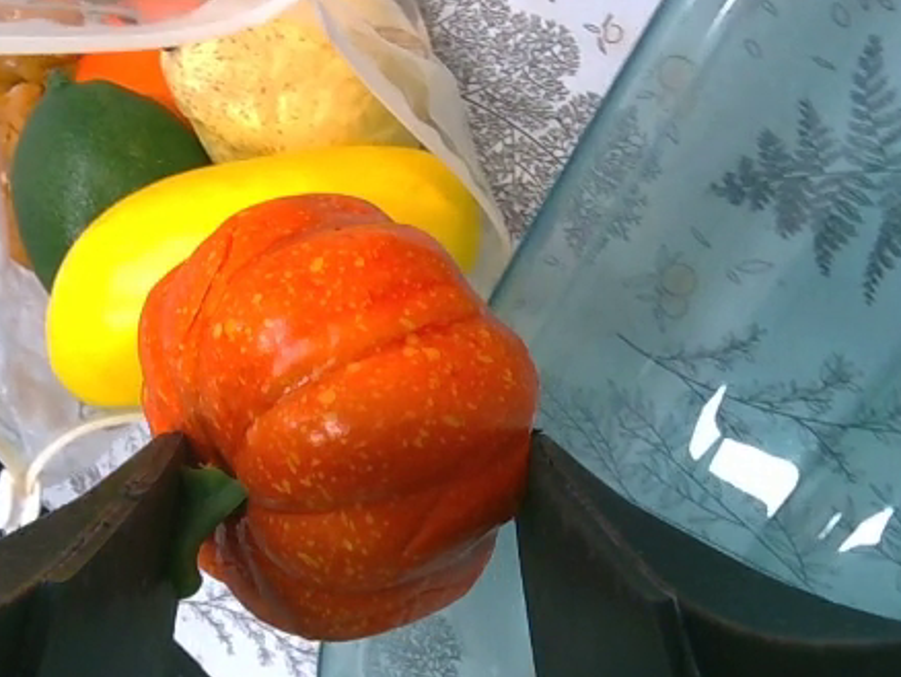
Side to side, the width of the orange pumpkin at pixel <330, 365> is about 2 inches.
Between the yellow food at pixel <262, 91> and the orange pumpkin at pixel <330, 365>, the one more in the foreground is the orange pumpkin.
